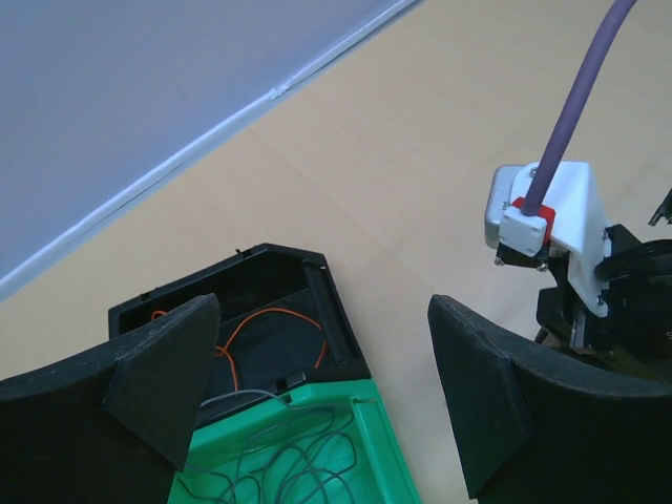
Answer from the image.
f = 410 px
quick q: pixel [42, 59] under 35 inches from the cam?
Yes

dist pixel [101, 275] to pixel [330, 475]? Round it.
13 inches

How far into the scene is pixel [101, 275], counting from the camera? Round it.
18 inches

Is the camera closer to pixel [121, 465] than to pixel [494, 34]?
Yes

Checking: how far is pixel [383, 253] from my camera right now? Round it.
16 inches

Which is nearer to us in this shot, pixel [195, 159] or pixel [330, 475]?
Pixel [330, 475]

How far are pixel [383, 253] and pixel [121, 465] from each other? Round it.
13 inches

